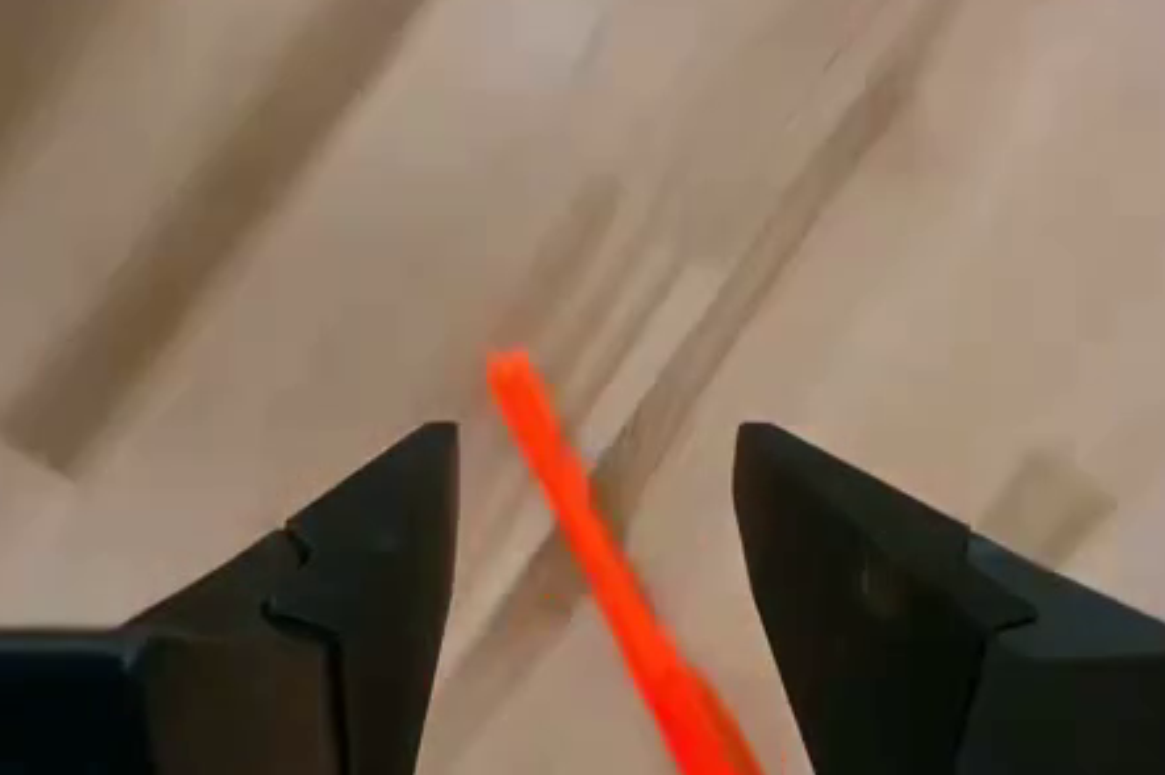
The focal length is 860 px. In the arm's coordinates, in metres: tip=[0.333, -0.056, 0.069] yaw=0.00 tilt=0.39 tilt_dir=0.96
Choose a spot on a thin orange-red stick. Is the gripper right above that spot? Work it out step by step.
Thin orange-red stick: pixel (700, 731)
Spot straight below the gripper: (502, 394)
Offset right in the picture ≈ 0.047 m
Offset up in the picture ≈ -0.081 m
Picture right, in the arm's axes = (cos(yaw), sin(yaw)) = (cos(0.00), sin(0.00)) = (1.000, 0.000)
Picture up, in the arm's axes = (-sin(yaw), cos(yaw)) = (0.000, 1.000)
Move = offset right × picture right + offset up × picture up = 0.047 × (1.000, 0.000) + (-0.081) × (0.000, 1.000) = (0.047, -0.081) m
New position = tip + move = (0.333, -0.056) + (0.047, -0.081) = (0.380, -0.137) m
Length of the move = √(0.047² + (-0.081)²) = 0.094 m
Lined up (within 0.02 m)? 0.094 ≥ 0.02, so no
